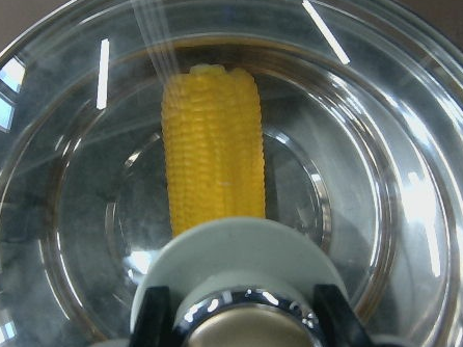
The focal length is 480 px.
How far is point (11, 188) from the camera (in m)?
0.23
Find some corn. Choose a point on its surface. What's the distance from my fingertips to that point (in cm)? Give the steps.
Where the fingertips would meet: pixel (241, 311), depth ≈ 16.0 cm
Corn: pixel (210, 110), depth ≈ 22.8 cm
Forward = object depth − fingertip depth = 22.8 − 16.0 = 6.8 cm
Right of the fingertips ≈ -1.0 cm
Down from the fingertips ≈ -7.0 cm
Straight-line distance = √(forward² + right² + down²) = √(6.8² + (-1.0)² + (-7.0)²) = 9.8 cm
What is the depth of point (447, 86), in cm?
18.4
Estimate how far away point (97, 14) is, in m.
0.20
